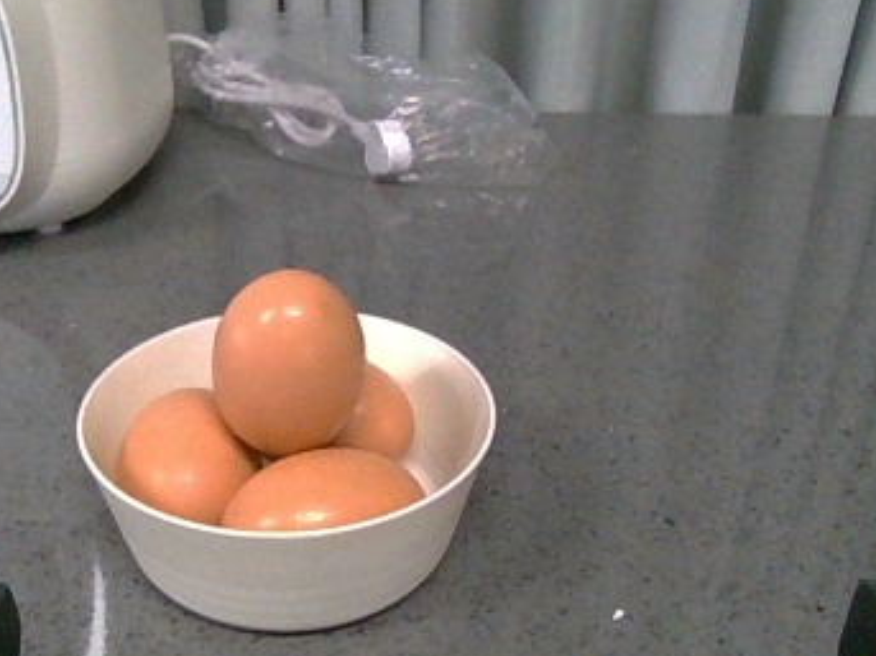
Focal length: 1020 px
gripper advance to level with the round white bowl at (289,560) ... 118 millimeters
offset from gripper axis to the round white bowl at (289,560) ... left: 18 millimeters; down: 93 millimeters
